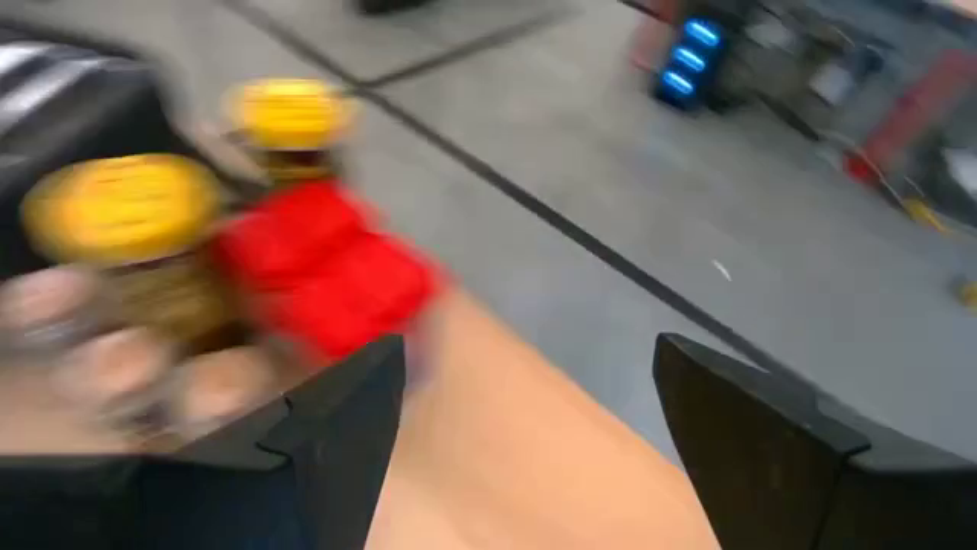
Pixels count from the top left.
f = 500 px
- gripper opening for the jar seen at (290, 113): 0.050 metres
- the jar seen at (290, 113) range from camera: 0.238 metres
